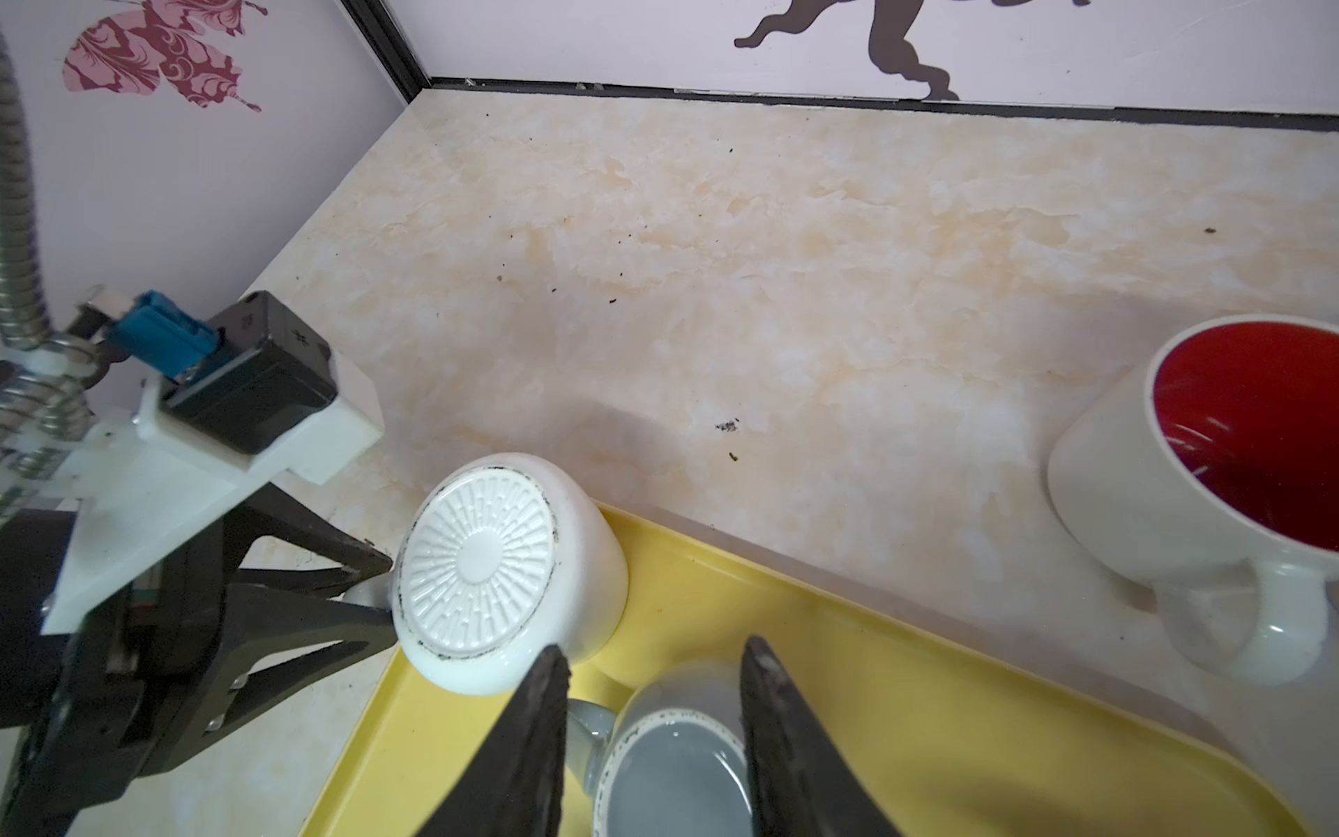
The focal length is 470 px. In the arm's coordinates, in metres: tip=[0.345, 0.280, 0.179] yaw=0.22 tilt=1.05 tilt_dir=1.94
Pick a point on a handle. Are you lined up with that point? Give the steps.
Handle: at (583, 727)
Where the gripper would land if lowered straight down: (706, 689)
Gap right in the picture ~ -0.052 m
Gap up in the picture ~ -0.010 m
Picture right, in the arm's axes = (cos(yaw), sin(yaw)) = (cos(0.22), sin(0.22)) = (0.976, 0.218)
Picture up, in the arm's axes = (-sin(yaw), cos(yaw)) = (-0.218, 0.976)
Move = gap right * picture right + gap up * picture up = -0.052 * (0.976, 0.218) + (-0.010) * (-0.218, 0.976) = (-0.049, -0.021) m
New position = tip + move = (0.345, 0.280) + (-0.049, -0.021) = (0.296, 0.259) m
Length of the move = sqrt((-0.049)**2 + (-0.021)**2) = 0.053 m
Lined up (within 0.02 m)? 0.053 >= 0.02, so no
